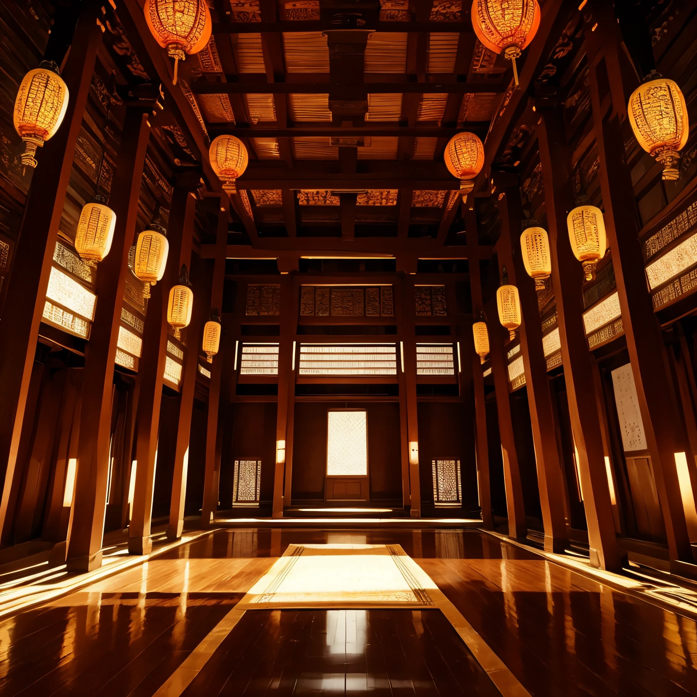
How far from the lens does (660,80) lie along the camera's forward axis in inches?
103

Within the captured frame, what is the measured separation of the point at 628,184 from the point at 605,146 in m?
0.34

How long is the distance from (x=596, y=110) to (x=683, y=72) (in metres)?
0.72

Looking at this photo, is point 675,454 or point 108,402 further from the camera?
point 108,402

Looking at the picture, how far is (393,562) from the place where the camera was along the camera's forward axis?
401 cm

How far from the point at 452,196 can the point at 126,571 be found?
6.20m

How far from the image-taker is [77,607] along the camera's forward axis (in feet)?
8.54

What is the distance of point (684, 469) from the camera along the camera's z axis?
3.16 meters

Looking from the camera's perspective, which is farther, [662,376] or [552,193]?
[552,193]

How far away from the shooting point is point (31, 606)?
103 inches

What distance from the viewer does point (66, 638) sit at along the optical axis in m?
2.11

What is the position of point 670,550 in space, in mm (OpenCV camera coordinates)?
(2173, 1363, 3082)

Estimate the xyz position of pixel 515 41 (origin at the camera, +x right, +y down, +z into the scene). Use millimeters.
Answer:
(1078, -1987, 2947)

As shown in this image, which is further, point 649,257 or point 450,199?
point 450,199

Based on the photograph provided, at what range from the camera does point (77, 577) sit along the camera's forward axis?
3.32 meters

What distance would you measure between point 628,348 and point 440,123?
12.2 ft

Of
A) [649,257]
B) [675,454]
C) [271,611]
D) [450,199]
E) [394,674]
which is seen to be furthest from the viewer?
[450,199]

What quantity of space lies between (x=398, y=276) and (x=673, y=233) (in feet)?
16.9

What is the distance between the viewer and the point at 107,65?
4.39m

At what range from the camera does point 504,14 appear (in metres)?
2.91

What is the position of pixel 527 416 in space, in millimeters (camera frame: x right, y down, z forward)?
(2732, 1038, 6977)

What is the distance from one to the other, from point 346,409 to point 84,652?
21.6 feet

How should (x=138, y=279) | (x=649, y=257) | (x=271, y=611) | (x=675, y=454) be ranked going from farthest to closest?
(x=138, y=279), (x=649, y=257), (x=675, y=454), (x=271, y=611)
